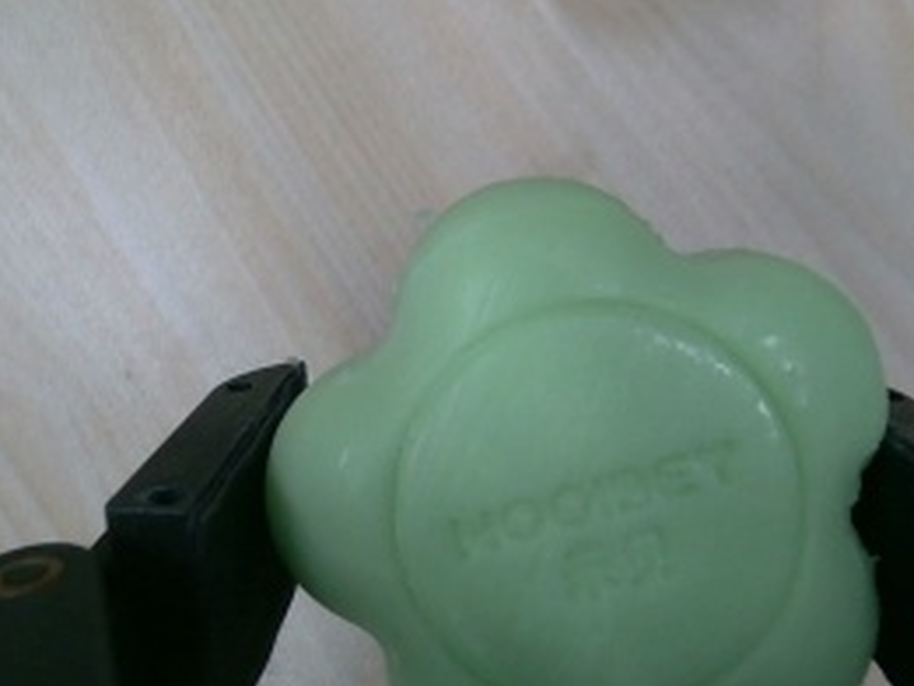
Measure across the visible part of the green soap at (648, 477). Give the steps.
True span ~ 5.7 cm
Edge pixels: (271, 477), (856, 477)
Span in pixels = 856 - 271 = 585 px
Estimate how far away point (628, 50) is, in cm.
14.7
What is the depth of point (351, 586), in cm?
7.2
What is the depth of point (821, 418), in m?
0.07
